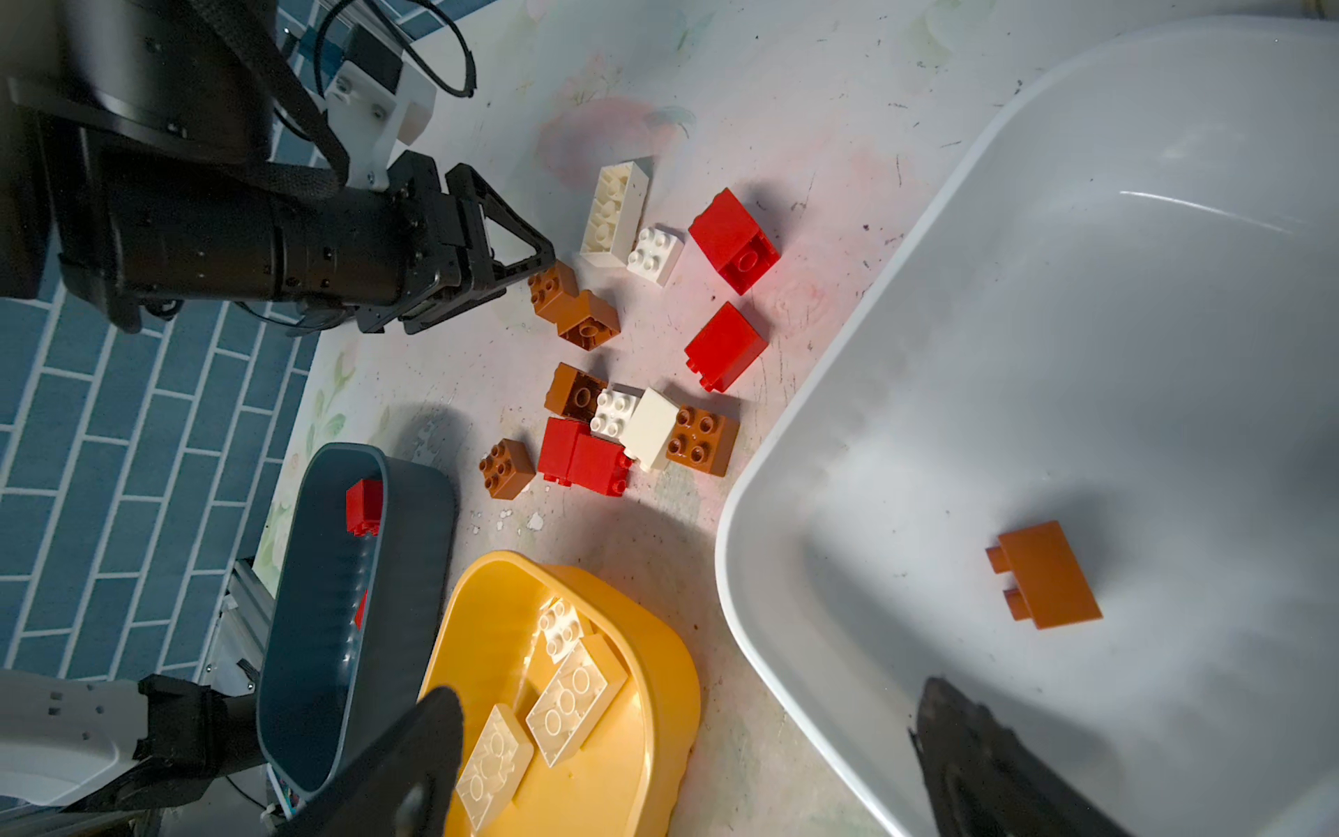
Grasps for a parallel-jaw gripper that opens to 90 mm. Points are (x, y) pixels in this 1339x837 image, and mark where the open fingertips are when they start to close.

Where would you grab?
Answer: [[604, 502], [629, 384]]

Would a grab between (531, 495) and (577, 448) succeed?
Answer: No

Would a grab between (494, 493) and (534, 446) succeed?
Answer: Yes

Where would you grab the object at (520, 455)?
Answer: [[487, 498], [541, 442]]

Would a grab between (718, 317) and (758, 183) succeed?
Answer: Yes

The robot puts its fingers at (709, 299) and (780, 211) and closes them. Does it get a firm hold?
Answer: Yes

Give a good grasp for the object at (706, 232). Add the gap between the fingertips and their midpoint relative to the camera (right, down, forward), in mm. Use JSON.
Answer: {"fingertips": [[706, 281], [773, 214]], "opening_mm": 54, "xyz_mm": [36, -107, 289]}

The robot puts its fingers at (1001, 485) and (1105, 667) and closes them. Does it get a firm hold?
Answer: Yes

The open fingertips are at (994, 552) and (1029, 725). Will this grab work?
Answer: No

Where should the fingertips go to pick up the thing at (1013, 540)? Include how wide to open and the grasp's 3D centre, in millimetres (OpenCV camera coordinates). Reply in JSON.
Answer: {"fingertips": [[971, 589], [1105, 557]], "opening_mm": 46, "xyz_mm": [140, 51, 187]}

